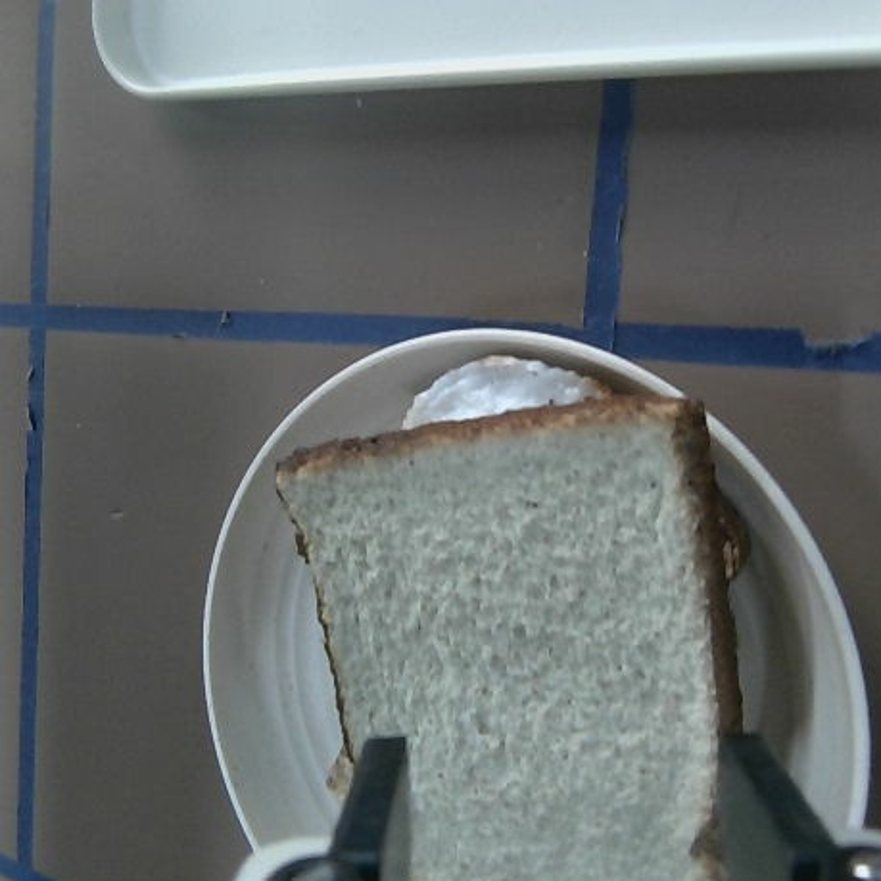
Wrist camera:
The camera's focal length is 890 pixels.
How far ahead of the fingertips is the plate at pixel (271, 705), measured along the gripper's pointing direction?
127 millimetres
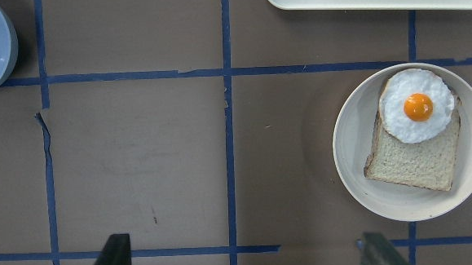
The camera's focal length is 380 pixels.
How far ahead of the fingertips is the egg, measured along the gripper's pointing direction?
302 millimetres
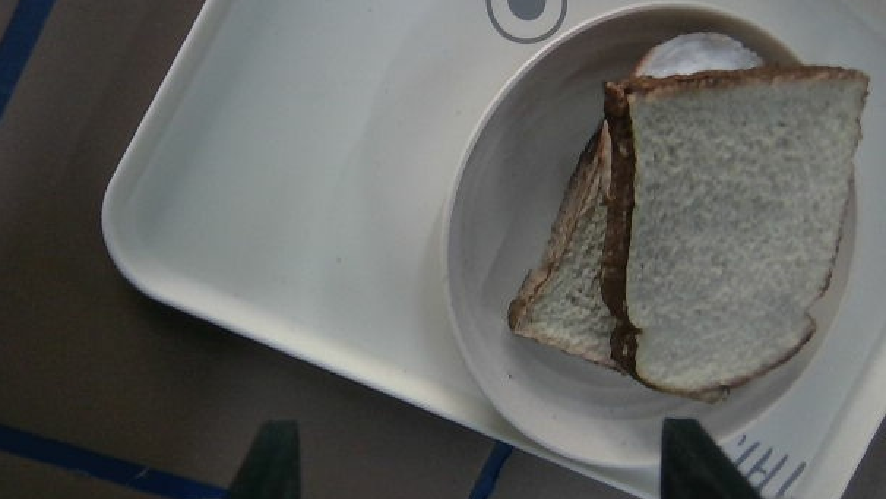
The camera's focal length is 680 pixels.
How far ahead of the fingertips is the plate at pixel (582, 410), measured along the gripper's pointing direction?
149 millimetres
